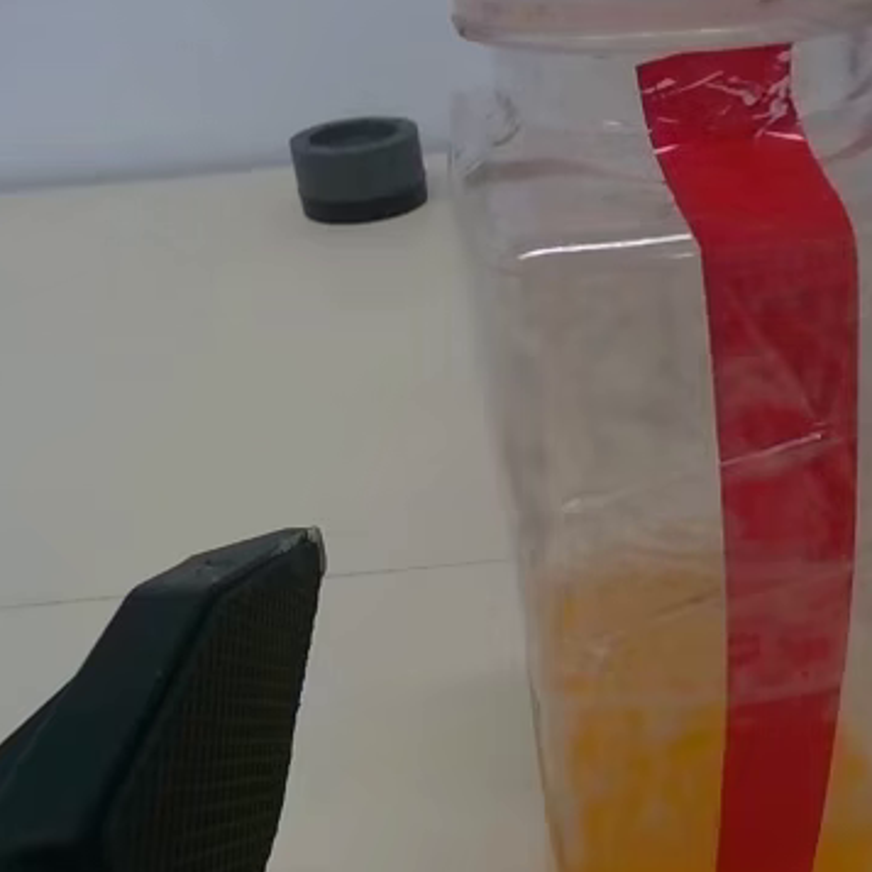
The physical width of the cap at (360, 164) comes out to 6.2 cm.
